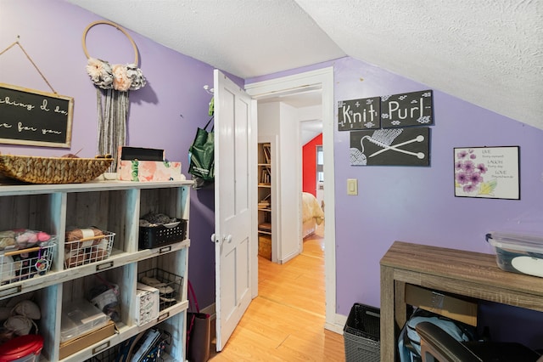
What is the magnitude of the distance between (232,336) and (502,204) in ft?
6.73

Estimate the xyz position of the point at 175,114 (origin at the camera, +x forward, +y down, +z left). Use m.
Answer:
(1.92, -0.50, 0.72)

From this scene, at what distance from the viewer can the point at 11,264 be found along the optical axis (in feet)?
3.04

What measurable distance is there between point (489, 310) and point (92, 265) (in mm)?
2217

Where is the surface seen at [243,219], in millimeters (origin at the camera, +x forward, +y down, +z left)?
(2242, 339, 249)

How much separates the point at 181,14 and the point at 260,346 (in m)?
2.25

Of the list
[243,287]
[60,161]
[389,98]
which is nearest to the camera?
[60,161]

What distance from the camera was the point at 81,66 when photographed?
55.7 inches

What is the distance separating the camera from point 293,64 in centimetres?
217

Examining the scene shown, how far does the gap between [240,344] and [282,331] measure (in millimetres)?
351

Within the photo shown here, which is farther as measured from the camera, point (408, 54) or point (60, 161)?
point (408, 54)

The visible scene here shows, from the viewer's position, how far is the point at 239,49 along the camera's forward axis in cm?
191

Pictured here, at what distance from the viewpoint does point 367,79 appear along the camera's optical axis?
193 cm

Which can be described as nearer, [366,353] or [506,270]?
[506,270]

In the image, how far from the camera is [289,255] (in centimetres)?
374

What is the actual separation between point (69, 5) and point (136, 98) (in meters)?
0.54

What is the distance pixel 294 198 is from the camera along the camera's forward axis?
3.98 metres

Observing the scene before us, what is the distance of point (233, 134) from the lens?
2.04m

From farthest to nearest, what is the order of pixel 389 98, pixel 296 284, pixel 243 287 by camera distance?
pixel 296 284 > pixel 243 287 > pixel 389 98

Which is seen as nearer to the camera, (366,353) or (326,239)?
(366,353)

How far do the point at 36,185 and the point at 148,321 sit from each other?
0.86 m

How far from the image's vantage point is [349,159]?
2014 mm

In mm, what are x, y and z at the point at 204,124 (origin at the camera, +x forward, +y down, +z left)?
(2166, -478, 565)
